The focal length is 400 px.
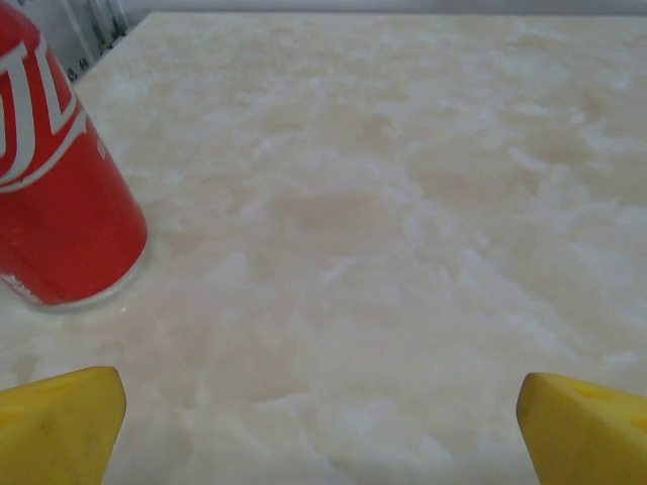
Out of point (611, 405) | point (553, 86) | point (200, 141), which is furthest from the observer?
point (553, 86)

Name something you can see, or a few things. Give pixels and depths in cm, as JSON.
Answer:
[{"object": "red soda can", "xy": [61, 193], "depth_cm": 14.2}]

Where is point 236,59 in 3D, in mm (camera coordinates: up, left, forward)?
(157, 68, 332)

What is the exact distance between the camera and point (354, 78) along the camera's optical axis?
0.30m

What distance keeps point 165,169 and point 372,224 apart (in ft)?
0.43

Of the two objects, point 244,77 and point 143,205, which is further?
point 244,77

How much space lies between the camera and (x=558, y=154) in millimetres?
234

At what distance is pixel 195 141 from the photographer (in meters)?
0.26

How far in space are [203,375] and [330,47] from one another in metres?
0.29

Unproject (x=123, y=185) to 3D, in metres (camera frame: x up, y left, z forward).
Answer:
(0.027, 0.086, 0.176)

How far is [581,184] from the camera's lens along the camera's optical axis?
21.7 cm

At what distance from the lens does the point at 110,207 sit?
163 millimetres

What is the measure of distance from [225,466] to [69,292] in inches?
3.83

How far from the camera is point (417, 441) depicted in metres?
0.14

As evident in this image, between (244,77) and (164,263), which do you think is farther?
(244,77)

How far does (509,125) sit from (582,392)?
0.22m

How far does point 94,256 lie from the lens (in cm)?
16.5

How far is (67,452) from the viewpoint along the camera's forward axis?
7.5cm
